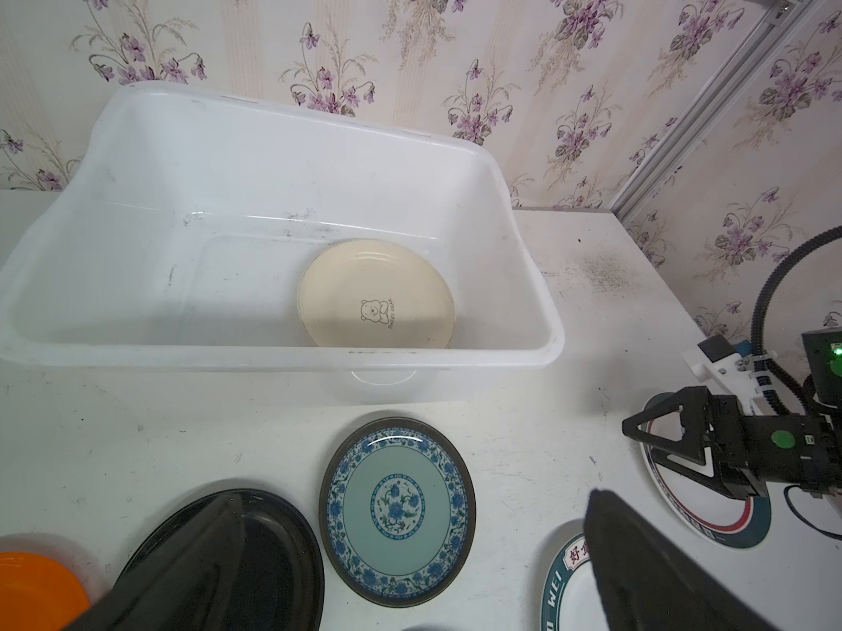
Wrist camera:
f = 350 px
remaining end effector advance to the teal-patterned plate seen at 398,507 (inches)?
6.4 inches
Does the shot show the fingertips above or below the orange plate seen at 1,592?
above
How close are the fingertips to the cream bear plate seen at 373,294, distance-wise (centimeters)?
37.0 centimeters
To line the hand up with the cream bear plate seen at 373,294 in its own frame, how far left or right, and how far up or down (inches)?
2.3 inches left and 3.9 inches down
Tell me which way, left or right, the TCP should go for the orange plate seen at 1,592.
left
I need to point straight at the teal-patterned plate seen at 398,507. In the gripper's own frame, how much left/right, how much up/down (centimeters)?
1.9 centimeters left and 22.6 centimeters down
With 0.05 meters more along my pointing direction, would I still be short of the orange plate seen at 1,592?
yes
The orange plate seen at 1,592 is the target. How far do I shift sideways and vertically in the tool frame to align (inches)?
11.2 inches left and 7.1 inches down
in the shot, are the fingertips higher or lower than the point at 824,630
higher
